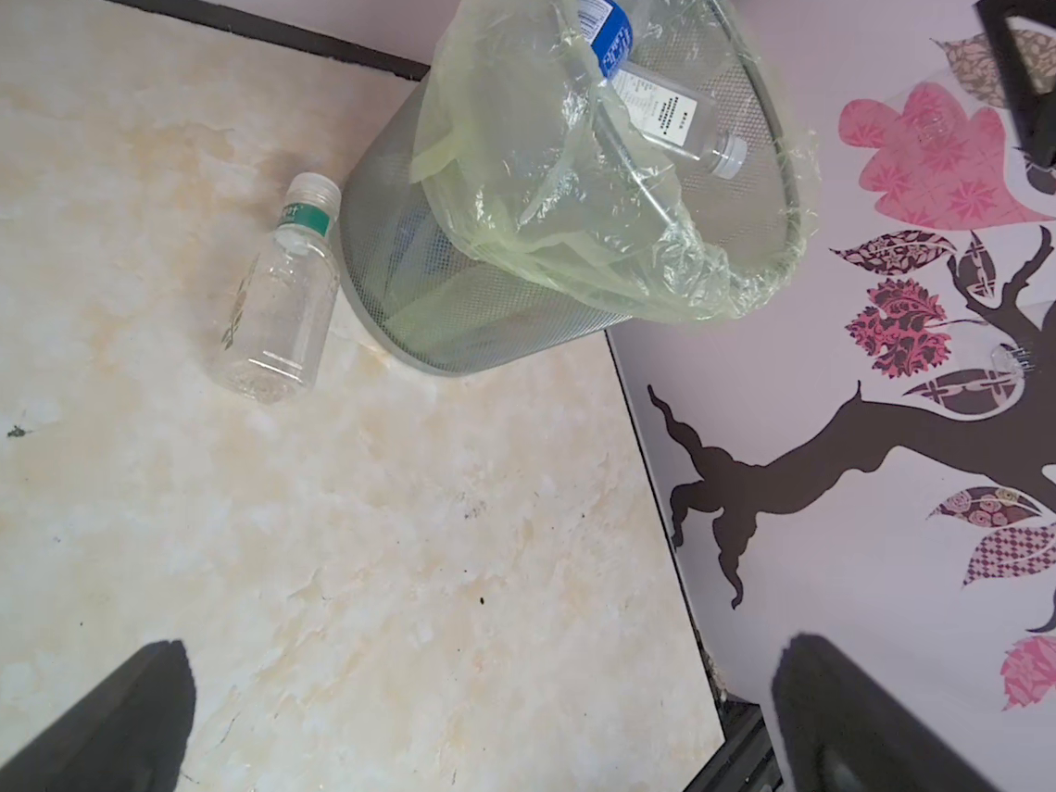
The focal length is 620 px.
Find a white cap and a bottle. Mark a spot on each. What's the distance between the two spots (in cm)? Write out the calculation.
White cap: pixel (732, 155), depth ≈ 47.8 cm
Bottle: pixel (275, 336), depth ≈ 40.5 cm
Offset across the image ≈ 35.1 cm
Depth offset = 47.8 - 40.5 = 7.3 cm
Total distance = sqrt(offset across the image^2 + depth offset^2) = sqrt(35.1^2 + 7.3^2) = 35.9 cm
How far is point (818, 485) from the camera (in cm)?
64.7
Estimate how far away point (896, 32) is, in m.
0.578
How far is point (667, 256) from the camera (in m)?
0.304
